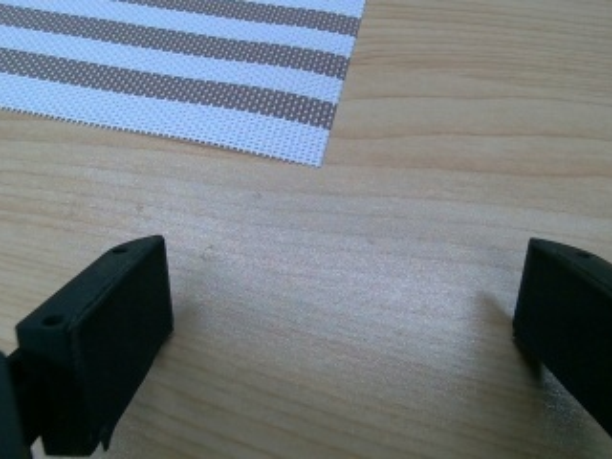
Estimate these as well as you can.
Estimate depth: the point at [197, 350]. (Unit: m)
Approximately 0.099 meters.
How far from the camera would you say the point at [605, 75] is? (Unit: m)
About 0.142 meters from the camera.
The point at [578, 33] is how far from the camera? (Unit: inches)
About 6.0 inches.
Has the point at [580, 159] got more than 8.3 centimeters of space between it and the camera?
Yes.
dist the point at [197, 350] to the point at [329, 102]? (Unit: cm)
Best guess: 8.6 centimeters.
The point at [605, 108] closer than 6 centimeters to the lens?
No.
